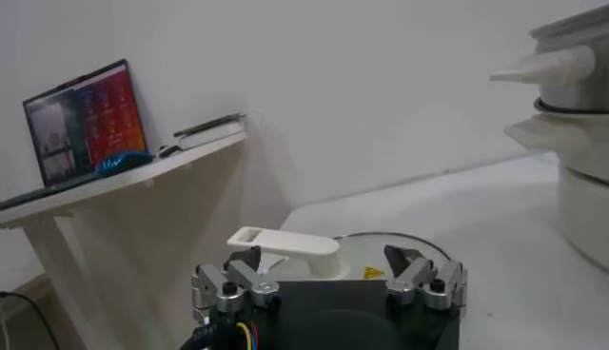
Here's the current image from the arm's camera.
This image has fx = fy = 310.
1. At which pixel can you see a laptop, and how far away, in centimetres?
column 87, row 118, 80 cm
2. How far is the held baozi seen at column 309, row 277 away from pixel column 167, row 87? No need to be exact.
I don't see the held baozi anywhere in the frame.
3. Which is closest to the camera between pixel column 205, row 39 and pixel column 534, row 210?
Comparing pixel column 205, row 39 and pixel column 534, row 210, the smaller distance from the camera belongs to pixel column 534, row 210.
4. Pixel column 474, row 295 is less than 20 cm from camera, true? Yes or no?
no
